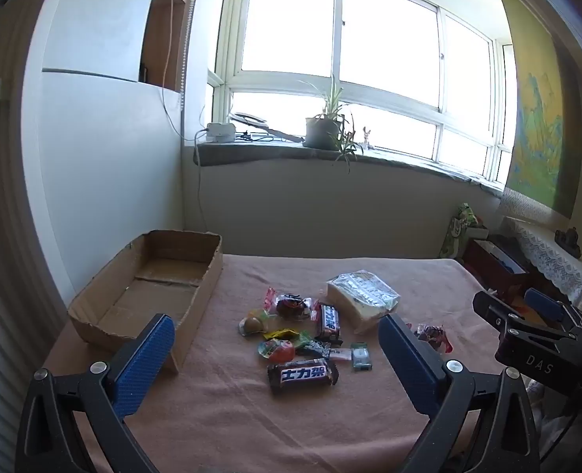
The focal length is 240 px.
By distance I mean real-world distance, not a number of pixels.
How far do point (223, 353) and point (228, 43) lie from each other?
167.3 centimetres

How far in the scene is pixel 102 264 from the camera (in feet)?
1.207

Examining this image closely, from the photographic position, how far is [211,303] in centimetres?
35.3

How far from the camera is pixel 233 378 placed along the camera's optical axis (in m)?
0.237

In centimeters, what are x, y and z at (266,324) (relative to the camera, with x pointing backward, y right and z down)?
(-32.7, -3.4, 12.4)

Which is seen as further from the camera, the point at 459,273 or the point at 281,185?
the point at 281,185

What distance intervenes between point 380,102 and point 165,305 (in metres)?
1.712

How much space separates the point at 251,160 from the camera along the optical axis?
2.655ft

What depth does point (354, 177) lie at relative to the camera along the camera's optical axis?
86.1cm

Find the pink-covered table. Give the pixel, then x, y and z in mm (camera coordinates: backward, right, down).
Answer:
[242,424], at (-185, -45, 188)

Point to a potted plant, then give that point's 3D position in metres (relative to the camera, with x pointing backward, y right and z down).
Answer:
(323, 130), at (-0.810, 0.120, -0.381)

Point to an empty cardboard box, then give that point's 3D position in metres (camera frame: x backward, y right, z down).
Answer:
[152, 294], at (-0.343, -0.227, 0.095)

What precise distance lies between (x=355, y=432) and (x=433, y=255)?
108.1 cm

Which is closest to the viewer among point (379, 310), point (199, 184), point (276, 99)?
point (379, 310)

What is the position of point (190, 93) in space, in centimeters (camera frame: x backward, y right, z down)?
(-74.0, -36.6, -54.3)

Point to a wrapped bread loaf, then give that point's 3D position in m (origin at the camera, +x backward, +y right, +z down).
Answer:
[362,301], at (-0.335, 0.106, 0.094)

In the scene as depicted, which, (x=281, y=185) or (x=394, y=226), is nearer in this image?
(x=281, y=185)

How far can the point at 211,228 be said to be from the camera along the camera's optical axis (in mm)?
883

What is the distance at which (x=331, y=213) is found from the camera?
0.905m

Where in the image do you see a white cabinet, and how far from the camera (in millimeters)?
(97,160), 328 millimeters

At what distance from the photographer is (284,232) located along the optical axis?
3.005ft

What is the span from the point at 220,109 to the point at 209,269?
1.355 meters

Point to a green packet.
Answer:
(361,355)
